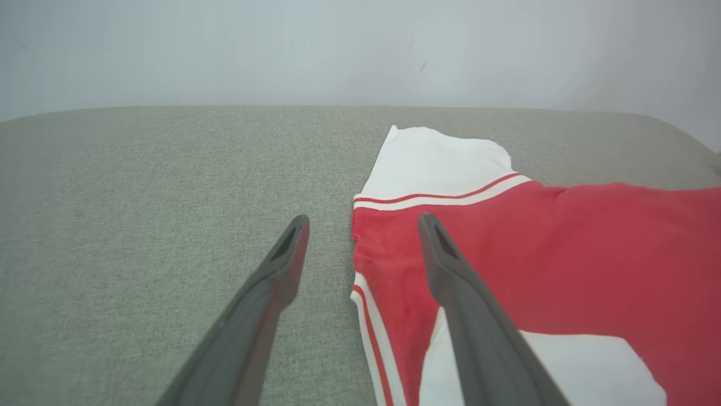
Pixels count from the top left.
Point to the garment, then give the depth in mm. x=564, y=254, 196 mm
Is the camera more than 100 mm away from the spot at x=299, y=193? yes
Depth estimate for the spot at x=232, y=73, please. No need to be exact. 413 mm
